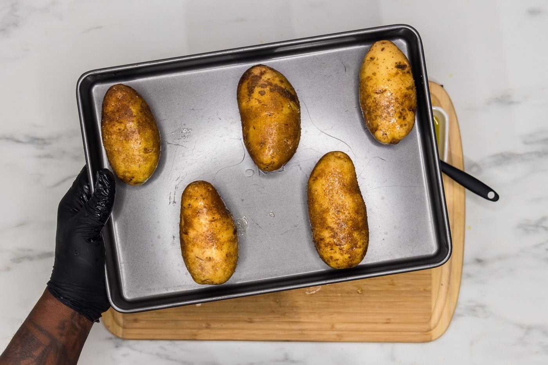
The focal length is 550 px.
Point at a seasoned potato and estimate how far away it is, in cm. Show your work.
Pixel: (337, 211)
Endpoints: (330, 152), (345, 268)
Size in pixels = √((345 − 330)² + (268 − 152)²) = 117 px
True size ≈ 13.5 cm
Depth = focal length × true size / size in pixels = 550 × 13.5 / 117 = 63.5 cm
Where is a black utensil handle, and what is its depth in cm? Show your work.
Pixel: (468, 181)
Endpoints: (439, 161), (498, 199)
Size in pixels = √((498 − 439)² + (199 − 161)²) = 70 px
True size ≈ 8.7 cm
Depth = focal length × true size / size in pixels = 550 × 8.7 / 70 = 68.4 cm
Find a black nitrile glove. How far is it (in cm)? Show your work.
Pixel: (83, 246)
Endpoints: (77, 311), (86, 168)
Size in pixels = √((86 − 77)² + (311 − 168)²) = 143 px
True size ≈ 17.5 cm
Depth = focal length × true size / size in pixels = 550 × 17.5 / 143 = 67.3 cm
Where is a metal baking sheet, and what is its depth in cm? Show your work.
Pixel: (257, 191)
Endpoints: (93, 175), (435, 153)
Size in pixels = √((435 − 93)² + (175 − 153)²) = 343 px
True size ≈ 42.3 cm
Depth = focal length × true size / size in pixels = 550 × 42.3 / 343 = 67.8 cm
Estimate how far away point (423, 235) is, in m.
0.671
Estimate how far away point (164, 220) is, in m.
0.674
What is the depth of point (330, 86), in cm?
67.4
